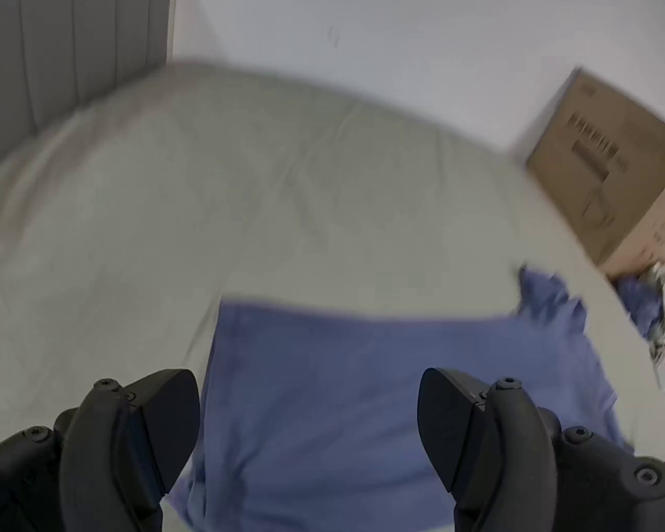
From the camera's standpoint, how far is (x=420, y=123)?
0.845 m

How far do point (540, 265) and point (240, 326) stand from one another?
0.595 metres

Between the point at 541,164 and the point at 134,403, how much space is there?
135.2 cm

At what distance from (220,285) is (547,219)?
0.881 metres

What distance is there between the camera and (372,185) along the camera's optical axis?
1.670ft

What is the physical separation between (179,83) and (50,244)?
58.6 cm

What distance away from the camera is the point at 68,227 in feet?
0.877

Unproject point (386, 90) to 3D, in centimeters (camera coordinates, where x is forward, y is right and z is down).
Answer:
(90.9, 20.5, -61.9)

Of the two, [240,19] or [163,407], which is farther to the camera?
[240,19]

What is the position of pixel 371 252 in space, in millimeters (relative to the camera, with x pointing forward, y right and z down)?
(401, 54, -18)

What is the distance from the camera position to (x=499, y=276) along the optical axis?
45.8 cm

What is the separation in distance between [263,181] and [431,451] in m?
0.411

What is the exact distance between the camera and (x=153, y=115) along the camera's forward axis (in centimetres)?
46.9

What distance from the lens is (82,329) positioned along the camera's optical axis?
213 millimetres

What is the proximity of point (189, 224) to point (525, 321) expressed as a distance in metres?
0.508

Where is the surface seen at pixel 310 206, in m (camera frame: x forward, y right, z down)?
(0.422, -0.031, -0.087)

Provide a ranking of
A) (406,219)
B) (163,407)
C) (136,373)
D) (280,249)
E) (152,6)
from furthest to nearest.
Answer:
(152,6), (406,219), (280,249), (136,373), (163,407)

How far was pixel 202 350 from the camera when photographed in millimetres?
251

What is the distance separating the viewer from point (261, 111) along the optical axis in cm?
58.6

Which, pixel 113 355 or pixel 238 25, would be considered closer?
pixel 113 355

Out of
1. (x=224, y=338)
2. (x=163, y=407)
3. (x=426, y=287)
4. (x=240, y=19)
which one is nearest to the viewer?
(x=163, y=407)

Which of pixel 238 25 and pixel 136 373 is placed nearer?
pixel 136 373

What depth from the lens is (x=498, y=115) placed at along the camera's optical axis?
93.4 centimetres
